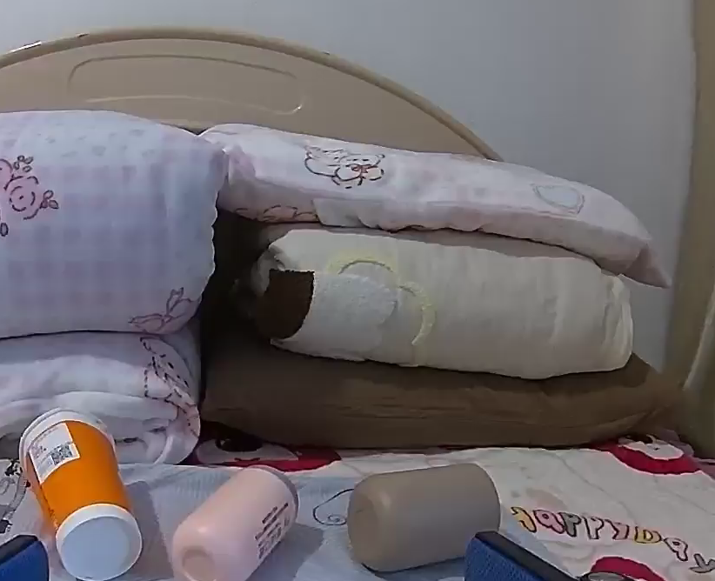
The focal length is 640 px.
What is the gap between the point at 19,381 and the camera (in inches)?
20.86

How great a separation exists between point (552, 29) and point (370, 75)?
445mm

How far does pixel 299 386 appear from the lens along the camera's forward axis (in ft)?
2.332

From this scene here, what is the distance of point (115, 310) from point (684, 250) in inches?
48.74

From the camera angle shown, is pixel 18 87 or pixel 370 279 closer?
pixel 370 279

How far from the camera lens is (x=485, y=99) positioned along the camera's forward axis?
123.8 centimetres

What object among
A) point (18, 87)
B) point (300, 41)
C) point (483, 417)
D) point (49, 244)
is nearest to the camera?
point (49, 244)

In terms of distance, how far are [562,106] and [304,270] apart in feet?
2.771

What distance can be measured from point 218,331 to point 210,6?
0.669m

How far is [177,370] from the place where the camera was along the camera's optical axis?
0.641 metres

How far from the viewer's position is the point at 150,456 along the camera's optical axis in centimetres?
56.7

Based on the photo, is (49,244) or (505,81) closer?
(49,244)

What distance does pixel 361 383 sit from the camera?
0.732 metres

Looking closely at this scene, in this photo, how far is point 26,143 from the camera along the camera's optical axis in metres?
0.540

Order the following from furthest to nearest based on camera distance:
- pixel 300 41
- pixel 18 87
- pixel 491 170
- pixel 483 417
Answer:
pixel 300 41 > pixel 18 87 > pixel 491 170 > pixel 483 417

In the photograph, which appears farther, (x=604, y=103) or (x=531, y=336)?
(x=604, y=103)

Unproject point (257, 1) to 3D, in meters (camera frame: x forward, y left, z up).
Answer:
(1.121, 0.166, 0.546)

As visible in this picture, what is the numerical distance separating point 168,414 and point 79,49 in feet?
2.415

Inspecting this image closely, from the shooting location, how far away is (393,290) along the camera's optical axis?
0.714 meters

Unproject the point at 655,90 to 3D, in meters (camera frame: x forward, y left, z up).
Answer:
(1.320, -0.683, 0.470)

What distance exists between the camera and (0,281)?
1.674 ft

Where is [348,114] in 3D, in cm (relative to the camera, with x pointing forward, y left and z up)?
(111.2, 0.9, 30.9)

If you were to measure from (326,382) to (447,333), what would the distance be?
0.149 m
